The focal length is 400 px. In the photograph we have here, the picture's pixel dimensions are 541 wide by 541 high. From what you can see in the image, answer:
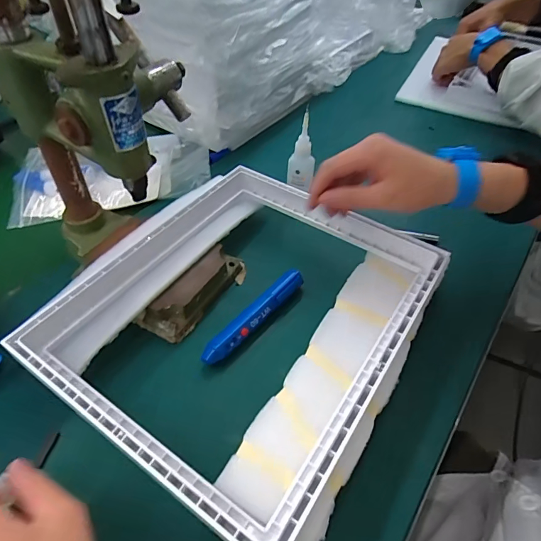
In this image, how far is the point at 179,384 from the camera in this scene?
0.39m

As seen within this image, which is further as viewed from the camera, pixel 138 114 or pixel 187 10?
pixel 187 10

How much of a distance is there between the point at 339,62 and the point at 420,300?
1.979 feet

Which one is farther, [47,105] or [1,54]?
[47,105]

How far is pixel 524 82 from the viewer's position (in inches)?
24.02

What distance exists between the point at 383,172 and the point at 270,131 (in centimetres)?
36.6

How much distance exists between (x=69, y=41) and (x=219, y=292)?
264 mm

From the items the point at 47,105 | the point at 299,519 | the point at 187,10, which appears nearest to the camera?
the point at 299,519

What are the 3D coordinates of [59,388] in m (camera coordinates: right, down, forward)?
(-0.162, 0.091, 0.310)

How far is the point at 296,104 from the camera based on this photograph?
0.72 m

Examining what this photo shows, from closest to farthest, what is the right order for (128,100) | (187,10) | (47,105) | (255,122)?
(128,100) → (47,105) → (187,10) → (255,122)

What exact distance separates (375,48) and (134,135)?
2.602ft

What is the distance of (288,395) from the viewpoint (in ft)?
1.13

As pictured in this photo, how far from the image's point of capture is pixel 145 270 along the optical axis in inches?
16.51

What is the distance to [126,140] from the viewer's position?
1.064 ft

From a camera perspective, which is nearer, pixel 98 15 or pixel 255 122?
pixel 98 15

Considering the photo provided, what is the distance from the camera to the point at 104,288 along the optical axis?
15.26 inches

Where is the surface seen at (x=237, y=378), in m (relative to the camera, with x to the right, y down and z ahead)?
(-0.032, 0.106, 0.397)

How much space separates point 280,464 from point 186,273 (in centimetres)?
21.8

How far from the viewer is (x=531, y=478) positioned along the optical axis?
463 mm

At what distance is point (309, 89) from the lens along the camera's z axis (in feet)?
2.44

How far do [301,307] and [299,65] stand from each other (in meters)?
0.44

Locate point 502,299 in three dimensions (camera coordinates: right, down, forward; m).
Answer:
(0.268, 0.034, 0.468)
